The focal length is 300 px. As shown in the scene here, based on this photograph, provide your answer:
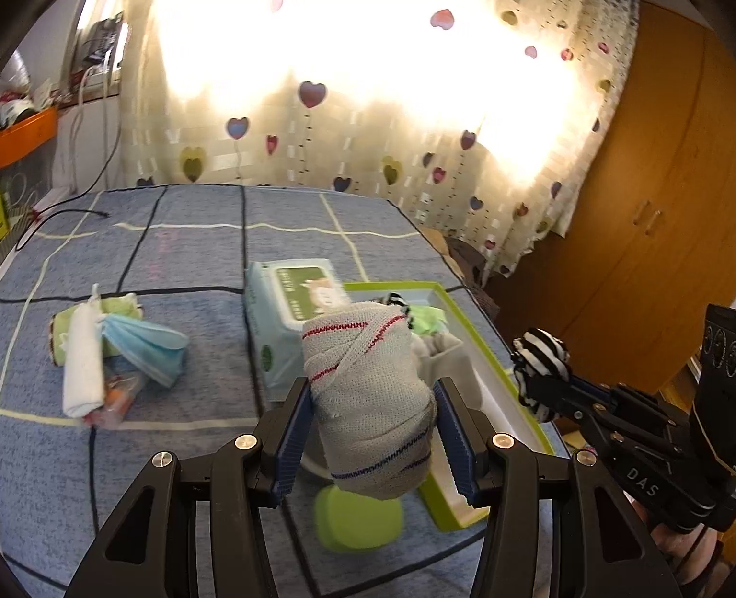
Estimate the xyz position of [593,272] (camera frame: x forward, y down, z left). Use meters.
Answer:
(0.775, -0.096, -0.758)

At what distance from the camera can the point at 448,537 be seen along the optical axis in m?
0.184

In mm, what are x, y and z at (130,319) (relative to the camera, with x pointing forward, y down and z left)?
(196, 16, 209)

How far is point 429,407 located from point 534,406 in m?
0.109

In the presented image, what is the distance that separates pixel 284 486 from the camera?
0.224 feet

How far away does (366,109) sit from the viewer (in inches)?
21.93

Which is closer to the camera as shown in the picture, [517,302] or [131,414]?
[131,414]

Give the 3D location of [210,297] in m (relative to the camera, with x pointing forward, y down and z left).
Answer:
(0.297, -0.003, 0.176)

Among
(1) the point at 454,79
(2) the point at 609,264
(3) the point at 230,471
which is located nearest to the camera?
(3) the point at 230,471

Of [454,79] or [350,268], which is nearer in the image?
[350,268]

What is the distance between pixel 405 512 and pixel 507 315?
1.052 meters

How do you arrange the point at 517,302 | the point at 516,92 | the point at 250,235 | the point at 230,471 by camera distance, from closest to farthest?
the point at 230,471 < the point at 250,235 < the point at 516,92 < the point at 517,302

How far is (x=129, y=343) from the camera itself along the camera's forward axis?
0.608 ft

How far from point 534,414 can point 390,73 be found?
0.695m

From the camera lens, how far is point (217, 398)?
221mm

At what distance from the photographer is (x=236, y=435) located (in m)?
0.204

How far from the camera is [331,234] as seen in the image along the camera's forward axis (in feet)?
1.586

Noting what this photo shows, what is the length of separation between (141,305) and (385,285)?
29.5 cm

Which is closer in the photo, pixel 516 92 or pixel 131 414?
pixel 131 414

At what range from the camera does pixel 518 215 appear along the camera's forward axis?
2.886 ft

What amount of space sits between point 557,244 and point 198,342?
1.089 meters

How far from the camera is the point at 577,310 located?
0.838 metres

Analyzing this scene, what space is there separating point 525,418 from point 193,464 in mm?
330
